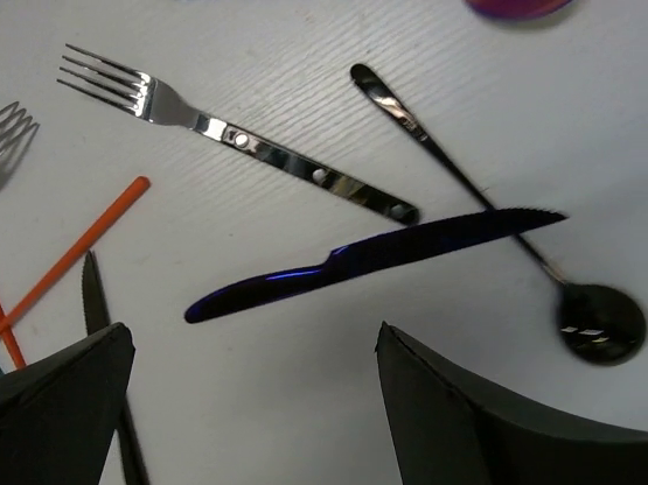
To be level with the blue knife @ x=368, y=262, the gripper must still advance 9.0 cm.
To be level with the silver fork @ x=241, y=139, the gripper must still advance 14.3 cm.
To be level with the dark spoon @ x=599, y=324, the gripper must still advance 5.0 cm.
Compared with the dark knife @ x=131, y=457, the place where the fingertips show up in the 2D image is higher.
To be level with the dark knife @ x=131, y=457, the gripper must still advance 2.8 cm.
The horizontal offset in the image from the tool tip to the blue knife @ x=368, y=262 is 5.8 cm right.
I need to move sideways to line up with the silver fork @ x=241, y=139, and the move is 1.3 cm left.
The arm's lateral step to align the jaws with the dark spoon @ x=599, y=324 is 17.2 cm right.
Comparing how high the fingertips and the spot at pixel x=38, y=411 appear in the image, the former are higher.
